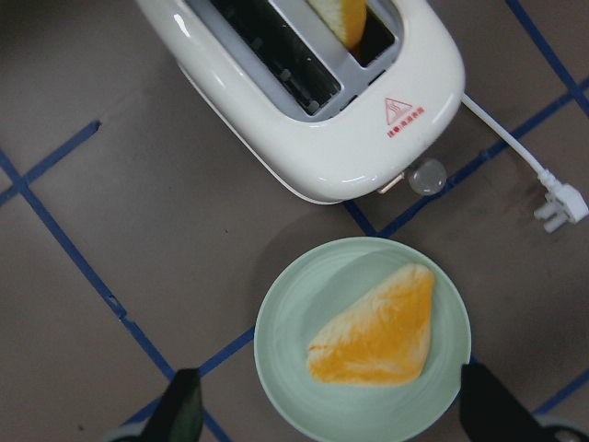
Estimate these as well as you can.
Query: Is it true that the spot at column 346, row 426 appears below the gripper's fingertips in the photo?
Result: yep
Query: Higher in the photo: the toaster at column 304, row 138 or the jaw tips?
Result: the toaster at column 304, row 138
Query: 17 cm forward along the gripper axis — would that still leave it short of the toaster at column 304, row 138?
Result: nope
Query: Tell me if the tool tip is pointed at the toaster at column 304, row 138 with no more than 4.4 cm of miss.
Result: nope
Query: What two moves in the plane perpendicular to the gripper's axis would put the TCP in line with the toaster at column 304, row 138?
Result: 0.8 cm left / 9.5 cm up
